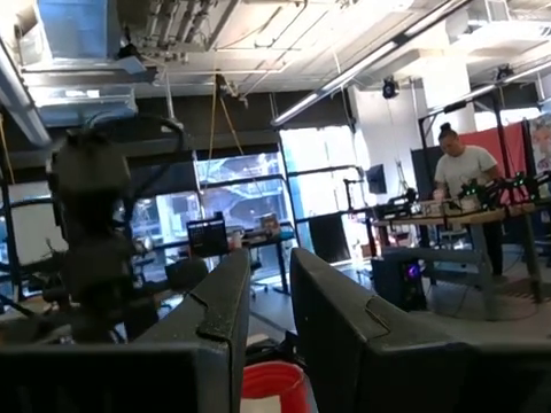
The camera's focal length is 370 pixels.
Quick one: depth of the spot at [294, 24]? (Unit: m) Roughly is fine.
around 3.71 m
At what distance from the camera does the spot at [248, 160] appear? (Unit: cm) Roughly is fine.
around 504 cm
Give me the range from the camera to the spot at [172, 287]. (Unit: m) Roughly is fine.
around 0.34 m
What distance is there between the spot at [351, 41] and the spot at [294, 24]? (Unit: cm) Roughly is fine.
around 85 cm
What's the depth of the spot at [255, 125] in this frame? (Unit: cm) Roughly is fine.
around 514 cm
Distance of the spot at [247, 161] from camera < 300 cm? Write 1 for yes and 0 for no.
0
